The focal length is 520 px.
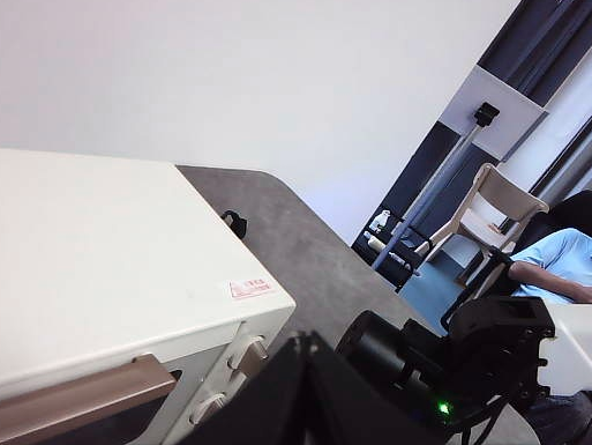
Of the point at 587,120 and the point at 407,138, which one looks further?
the point at 587,120

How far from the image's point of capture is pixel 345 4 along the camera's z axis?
3.259 feet

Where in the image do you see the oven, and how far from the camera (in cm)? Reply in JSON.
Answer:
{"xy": [67, 266], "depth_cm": 32.9}

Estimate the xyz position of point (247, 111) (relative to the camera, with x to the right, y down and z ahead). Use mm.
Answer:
(-93, -212, 1015)

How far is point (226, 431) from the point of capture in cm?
8.2

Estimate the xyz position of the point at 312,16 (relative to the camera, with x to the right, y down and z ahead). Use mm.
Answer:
(29, -368, 958)

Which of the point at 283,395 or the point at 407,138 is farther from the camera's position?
the point at 407,138

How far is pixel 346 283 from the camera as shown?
95.1 cm

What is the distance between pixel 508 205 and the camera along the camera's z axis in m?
2.688

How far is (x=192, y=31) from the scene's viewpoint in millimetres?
818

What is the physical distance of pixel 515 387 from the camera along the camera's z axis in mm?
376

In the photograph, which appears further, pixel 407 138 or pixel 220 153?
pixel 407 138

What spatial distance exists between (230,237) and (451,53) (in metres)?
1.122

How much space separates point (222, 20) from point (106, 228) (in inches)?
22.10

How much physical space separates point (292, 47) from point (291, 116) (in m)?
0.165

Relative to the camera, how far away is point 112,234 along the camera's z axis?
1.240 feet

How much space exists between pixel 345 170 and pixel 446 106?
479 millimetres

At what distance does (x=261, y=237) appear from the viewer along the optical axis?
920mm
